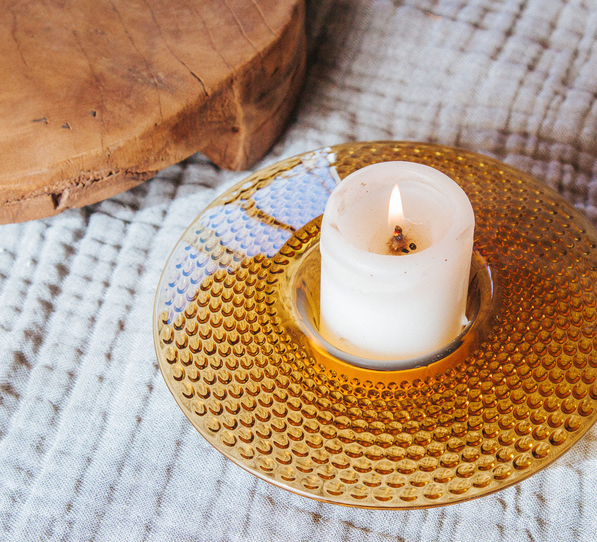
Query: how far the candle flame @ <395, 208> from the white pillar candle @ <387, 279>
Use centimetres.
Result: Approx. 3.1 cm
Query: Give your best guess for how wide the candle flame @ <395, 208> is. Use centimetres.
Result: Approx. 0.5 cm
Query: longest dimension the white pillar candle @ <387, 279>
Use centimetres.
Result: Approx. 7.0 cm
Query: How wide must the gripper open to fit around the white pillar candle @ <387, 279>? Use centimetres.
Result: Approx. 5.0 cm
